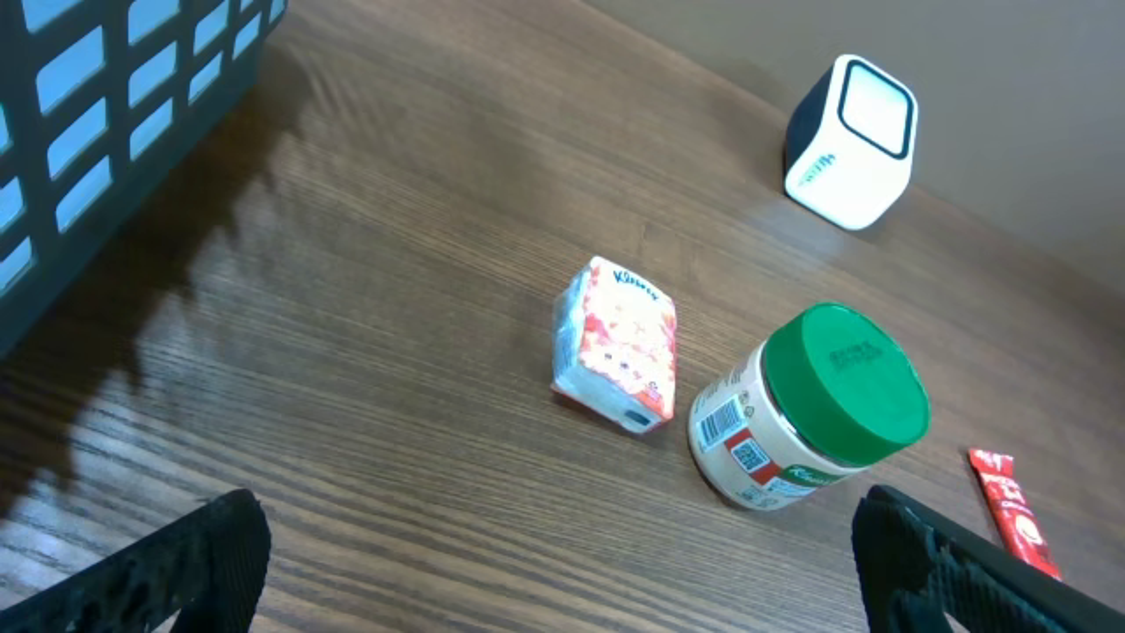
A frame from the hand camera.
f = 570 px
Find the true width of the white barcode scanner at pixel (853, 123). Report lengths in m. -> About 0.11m, judging by the image.
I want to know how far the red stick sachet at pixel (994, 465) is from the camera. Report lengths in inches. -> Depth: 14in.
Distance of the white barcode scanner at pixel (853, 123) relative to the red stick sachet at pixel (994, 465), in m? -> Somewhere around 0.27m.
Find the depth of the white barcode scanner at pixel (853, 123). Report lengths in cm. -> About 45cm.
